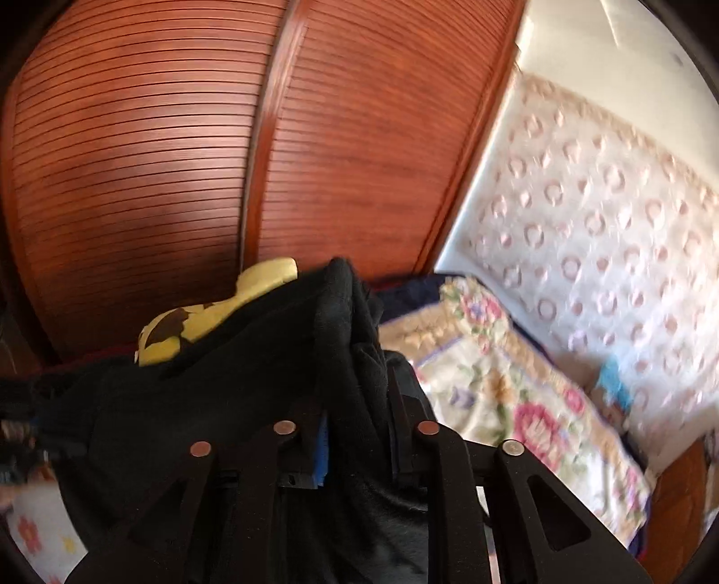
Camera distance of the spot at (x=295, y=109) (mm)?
416 mm

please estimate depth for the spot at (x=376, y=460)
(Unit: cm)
7.4 cm

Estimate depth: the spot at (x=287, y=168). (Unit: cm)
49.6 cm

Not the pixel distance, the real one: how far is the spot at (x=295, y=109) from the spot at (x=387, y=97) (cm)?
21.7 cm

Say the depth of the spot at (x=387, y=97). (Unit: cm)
48.8 cm

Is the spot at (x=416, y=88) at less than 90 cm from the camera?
yes

